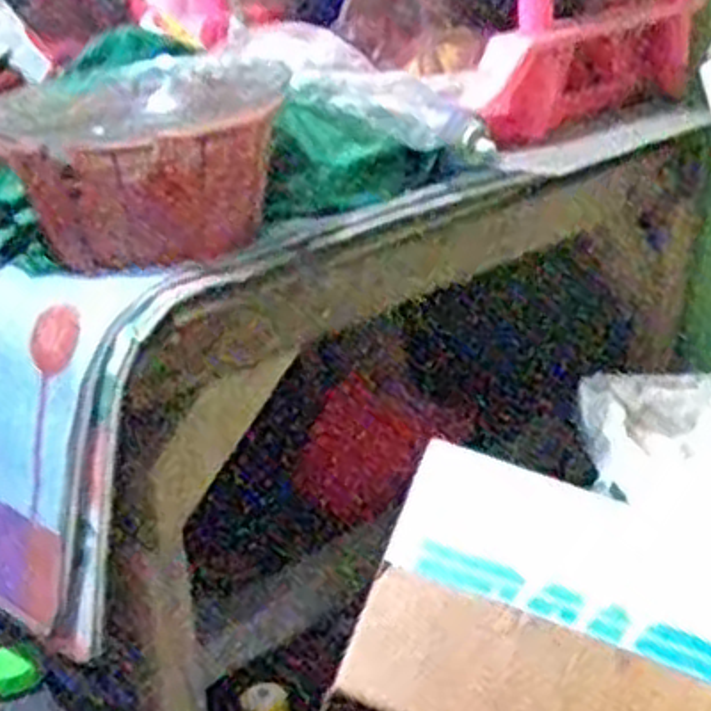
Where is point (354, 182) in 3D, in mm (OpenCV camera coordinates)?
(-1, -130, 890)

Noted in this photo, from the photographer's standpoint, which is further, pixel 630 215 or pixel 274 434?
pixel 630 215

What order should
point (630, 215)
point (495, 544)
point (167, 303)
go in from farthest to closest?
1. point (630, 215)
2. point (495, 544)
3. point (167, 303)

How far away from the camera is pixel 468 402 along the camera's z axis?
3.450 ft

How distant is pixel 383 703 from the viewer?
29.62 inches

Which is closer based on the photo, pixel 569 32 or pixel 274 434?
pixel 274 434

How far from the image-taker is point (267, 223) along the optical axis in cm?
86.0

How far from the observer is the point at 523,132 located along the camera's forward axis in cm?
108.0

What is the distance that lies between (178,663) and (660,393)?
21.90 inches

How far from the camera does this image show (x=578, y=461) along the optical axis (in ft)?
3.648

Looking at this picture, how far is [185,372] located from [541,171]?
15.01 inches

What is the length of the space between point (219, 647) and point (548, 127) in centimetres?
55.8

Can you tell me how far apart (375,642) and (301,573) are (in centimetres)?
23.6

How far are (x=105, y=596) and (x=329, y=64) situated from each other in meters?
0.425

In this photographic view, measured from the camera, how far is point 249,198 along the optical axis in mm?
826

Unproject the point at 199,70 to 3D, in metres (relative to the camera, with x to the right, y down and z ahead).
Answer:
(-0.115, -0.209, 0.876)

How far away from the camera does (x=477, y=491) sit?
0.821m

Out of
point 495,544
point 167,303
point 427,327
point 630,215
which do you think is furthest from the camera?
point 630,215

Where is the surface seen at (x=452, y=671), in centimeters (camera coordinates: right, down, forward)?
(6.3, 20.6, 74.8)

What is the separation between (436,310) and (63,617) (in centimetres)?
39.3

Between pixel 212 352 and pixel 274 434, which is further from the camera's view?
pixel 274 434

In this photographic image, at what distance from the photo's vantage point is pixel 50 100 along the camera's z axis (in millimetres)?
821

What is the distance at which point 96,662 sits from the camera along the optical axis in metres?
0.850
